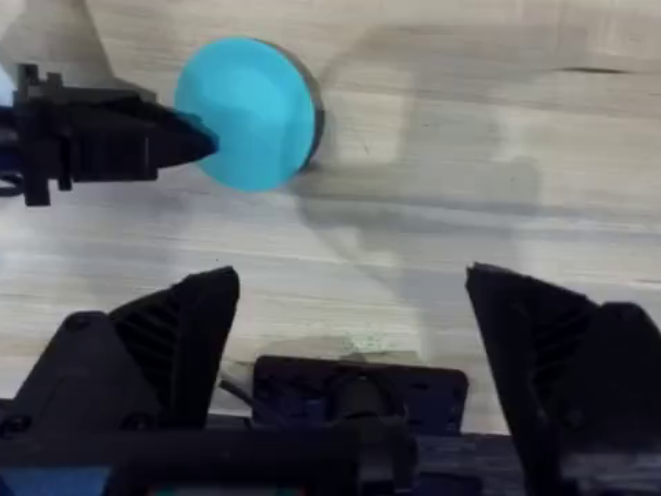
What depth would a depth sensor at the camera report for the plate? around 39.2 cm
How wide is the plate, for grasping purposes? around 9.1 cm
